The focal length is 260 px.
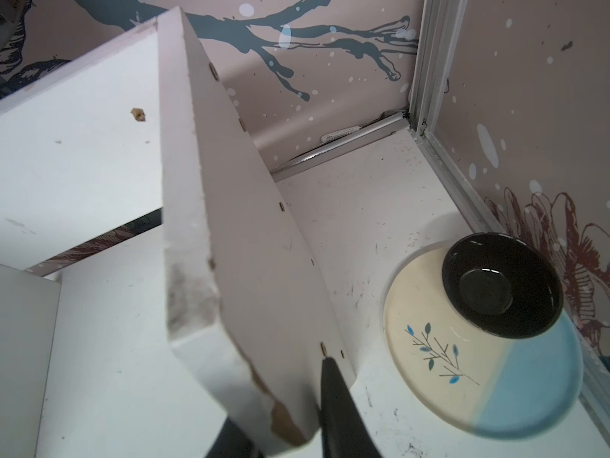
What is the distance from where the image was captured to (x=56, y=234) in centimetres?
16.4

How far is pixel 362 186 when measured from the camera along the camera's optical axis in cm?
47.3

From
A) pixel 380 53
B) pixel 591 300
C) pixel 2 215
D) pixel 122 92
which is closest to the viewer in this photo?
pixel 122 92

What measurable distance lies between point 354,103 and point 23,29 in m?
0.49

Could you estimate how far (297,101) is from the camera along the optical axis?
1.567ft

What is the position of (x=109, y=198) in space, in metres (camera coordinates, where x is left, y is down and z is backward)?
(0.122, -0.018, -0.152)

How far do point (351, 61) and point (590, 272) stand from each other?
1.405 ft

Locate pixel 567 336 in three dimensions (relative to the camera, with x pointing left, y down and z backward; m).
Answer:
(-0.308, 0.118, -0.321)

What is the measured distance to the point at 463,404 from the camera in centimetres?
31.8

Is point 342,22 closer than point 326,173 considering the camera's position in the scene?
Yes

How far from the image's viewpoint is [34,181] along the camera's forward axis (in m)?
0.13

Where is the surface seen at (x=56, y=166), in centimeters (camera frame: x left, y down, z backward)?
(13.2, -3.1, -12.8)

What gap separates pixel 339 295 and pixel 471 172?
309mm

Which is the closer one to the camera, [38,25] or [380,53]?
[38,25]

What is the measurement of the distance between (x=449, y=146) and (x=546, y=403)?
38.5 cm

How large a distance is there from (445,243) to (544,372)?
17.4cm

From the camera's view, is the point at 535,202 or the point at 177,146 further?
the point at 535,202

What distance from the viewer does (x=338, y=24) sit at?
0.40 metres

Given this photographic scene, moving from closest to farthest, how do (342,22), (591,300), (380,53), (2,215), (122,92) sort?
(122,92) < (2,215) < (591,300) < (342,22) < (380,53)

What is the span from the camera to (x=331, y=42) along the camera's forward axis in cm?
41.4

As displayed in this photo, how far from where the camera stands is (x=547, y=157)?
321 millimetres

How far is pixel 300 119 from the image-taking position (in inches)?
20.07

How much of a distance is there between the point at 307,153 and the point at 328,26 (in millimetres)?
221
